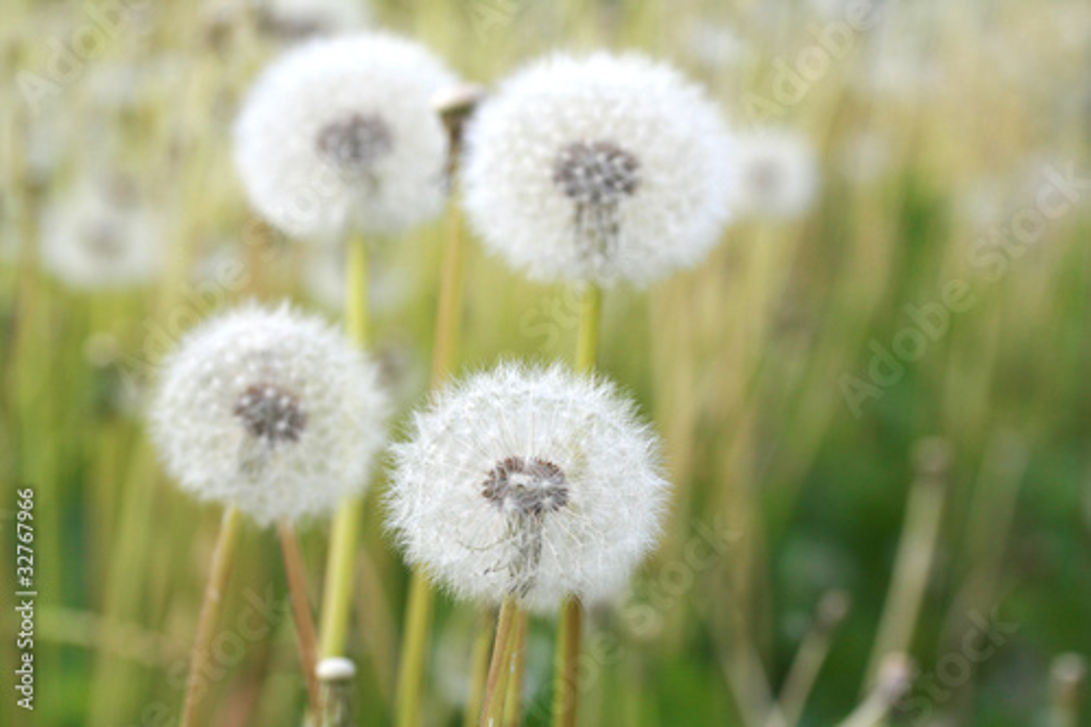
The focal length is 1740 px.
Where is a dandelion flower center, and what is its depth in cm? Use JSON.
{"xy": [526, 485], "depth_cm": 28.2}
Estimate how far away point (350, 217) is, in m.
0.41
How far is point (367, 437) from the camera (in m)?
0.35
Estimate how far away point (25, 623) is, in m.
0.47
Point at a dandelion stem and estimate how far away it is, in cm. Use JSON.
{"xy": [348, 507], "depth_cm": 37.9}
